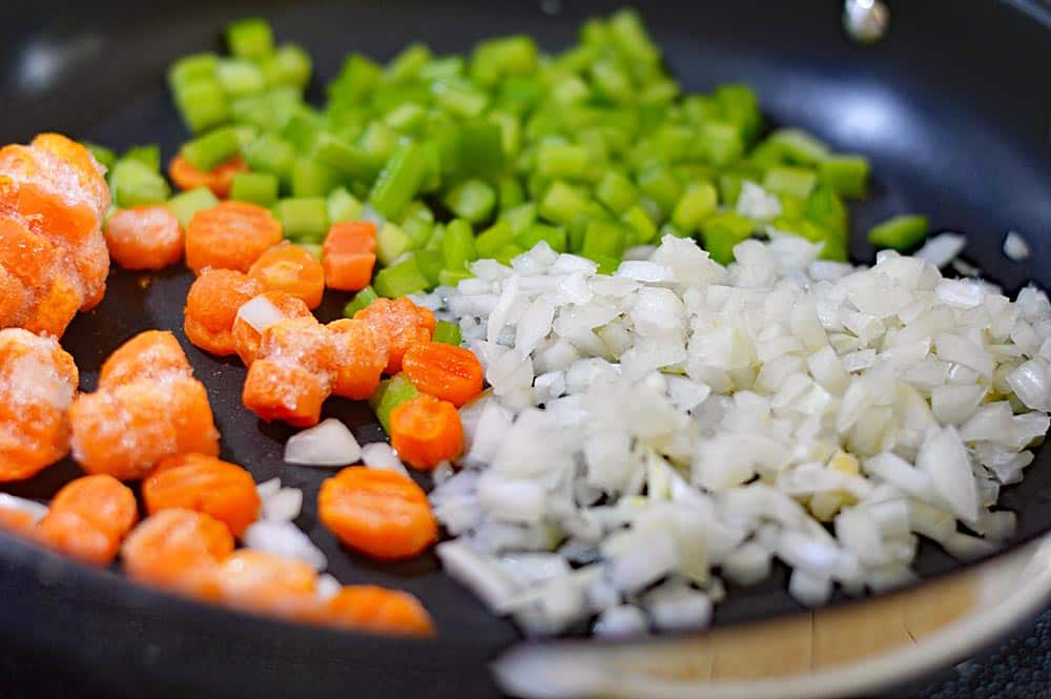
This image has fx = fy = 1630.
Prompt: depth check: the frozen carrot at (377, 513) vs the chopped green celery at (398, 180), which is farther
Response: the chopped green celery

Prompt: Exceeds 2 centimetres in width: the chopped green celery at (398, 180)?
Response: no

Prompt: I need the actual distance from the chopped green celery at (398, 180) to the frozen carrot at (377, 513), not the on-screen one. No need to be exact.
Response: about 10 centimetres

